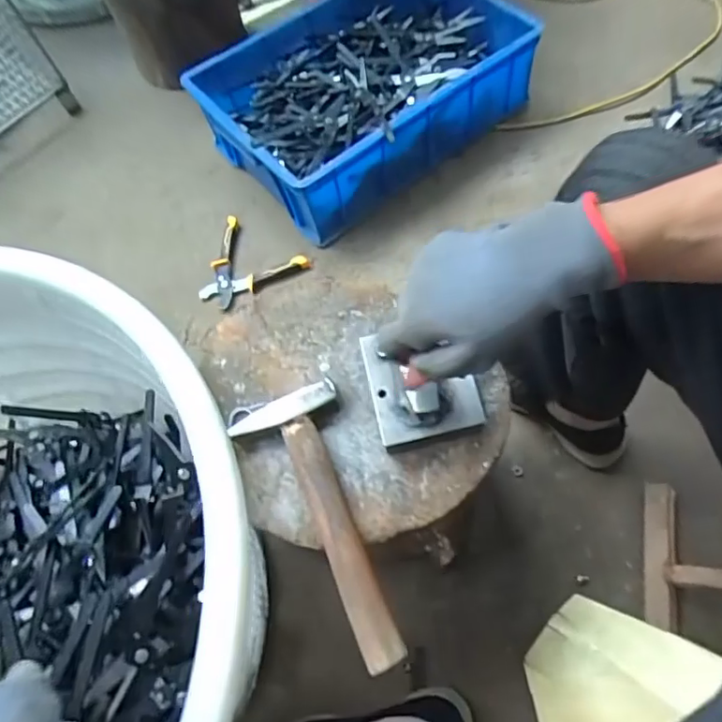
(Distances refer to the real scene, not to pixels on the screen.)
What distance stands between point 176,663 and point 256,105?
80.2 cm

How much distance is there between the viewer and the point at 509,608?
0.663m

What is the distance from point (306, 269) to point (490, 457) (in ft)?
1.800

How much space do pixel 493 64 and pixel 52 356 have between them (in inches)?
30.35

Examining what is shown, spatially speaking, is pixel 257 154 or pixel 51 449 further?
pixel 257 154

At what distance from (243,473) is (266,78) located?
2.492 feet

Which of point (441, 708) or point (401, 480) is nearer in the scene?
point (401, 480)

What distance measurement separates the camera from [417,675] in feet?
2.082

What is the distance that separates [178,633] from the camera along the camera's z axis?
1.882 feet

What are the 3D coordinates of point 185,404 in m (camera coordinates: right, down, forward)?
(-0.142, 0.035, 0.466)

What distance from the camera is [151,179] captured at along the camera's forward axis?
1.019 m

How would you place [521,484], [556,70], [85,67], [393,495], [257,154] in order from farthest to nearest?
[85,67] > [556,70] > [257,154] > [521,484] > [393,495]

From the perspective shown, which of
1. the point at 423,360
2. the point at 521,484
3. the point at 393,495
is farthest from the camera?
the point at 521,484

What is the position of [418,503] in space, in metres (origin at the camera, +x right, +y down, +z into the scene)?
(0.046, 0.111, 0.428)

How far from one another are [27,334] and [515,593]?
2.102 ft

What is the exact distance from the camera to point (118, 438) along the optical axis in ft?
2.216

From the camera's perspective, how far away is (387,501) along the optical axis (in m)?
0.430

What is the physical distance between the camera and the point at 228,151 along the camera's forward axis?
960mm

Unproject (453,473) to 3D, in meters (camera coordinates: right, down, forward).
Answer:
(0.075, 0.090, 0.433)

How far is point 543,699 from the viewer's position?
0.614m

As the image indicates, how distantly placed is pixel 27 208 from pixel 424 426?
928mm

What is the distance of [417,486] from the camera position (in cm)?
43.3

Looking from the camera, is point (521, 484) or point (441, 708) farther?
point (521, 484)
